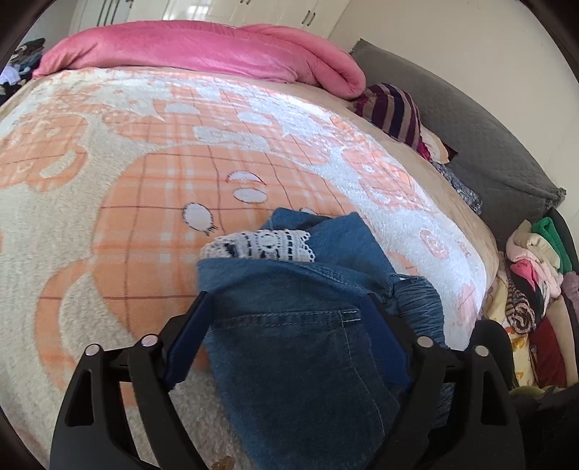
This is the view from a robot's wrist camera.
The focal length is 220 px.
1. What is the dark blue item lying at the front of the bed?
A piece of clothing
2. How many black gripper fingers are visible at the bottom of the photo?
Two
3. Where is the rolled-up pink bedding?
The rolled-up pink bedding is on the far side of the bed.
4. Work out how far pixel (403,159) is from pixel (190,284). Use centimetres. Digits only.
75.2
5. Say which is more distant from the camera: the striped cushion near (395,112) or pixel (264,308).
striped cushion near (395,112)
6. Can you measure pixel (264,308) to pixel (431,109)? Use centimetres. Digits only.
167.1
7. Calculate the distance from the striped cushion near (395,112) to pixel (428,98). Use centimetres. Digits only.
61.4
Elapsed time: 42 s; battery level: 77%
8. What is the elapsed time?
42 s
